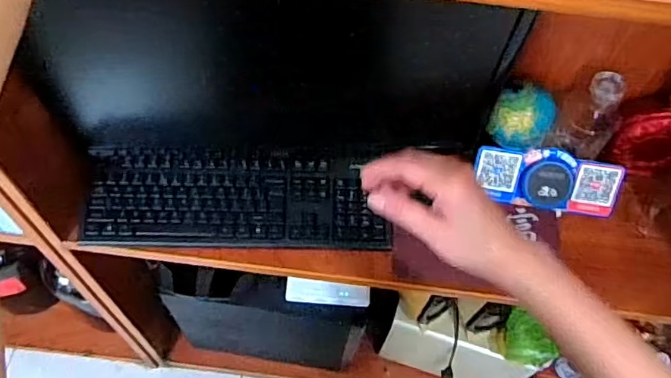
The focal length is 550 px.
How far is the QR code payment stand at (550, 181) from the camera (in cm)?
86.9
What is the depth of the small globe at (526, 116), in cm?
81.6
